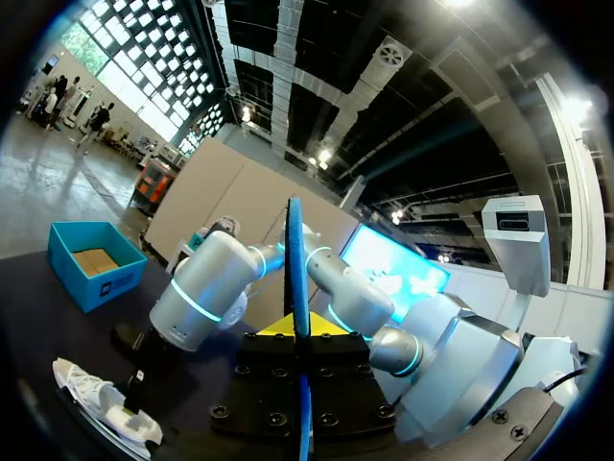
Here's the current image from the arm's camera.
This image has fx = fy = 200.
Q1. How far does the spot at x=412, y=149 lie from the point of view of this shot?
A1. 166.5 inches

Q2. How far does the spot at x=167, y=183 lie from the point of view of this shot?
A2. 131.1 inches

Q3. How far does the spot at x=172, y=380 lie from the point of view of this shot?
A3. 14.8 inches

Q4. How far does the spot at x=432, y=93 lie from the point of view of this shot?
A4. 108.2 inches

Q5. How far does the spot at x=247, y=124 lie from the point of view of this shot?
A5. 292.2 inches

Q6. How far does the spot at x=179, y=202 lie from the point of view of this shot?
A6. 90.8 inches

